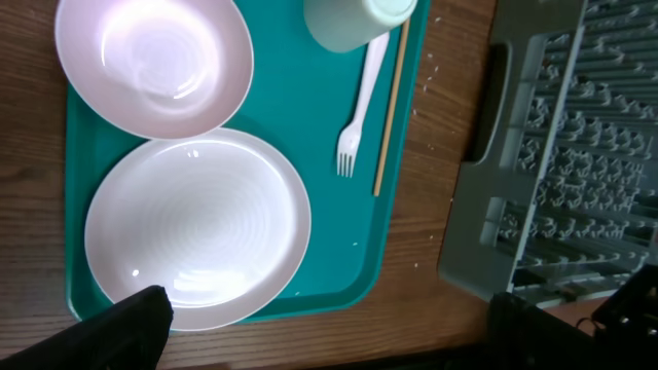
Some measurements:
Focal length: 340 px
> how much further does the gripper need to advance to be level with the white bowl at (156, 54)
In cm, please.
Approximately 20.2 centimeters.
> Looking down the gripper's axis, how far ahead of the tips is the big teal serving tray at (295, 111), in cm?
Looks like 25.0 centimeters.
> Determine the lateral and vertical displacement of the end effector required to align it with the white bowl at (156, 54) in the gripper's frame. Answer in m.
You'd move 0.133 meters to the left and 0.051 meters up.
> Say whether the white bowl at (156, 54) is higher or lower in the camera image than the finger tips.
In the camera image, the white bowl at (156, 54) appears higher than the finger tips.
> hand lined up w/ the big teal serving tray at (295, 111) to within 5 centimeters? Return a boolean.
True
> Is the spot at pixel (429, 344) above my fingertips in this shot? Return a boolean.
False.
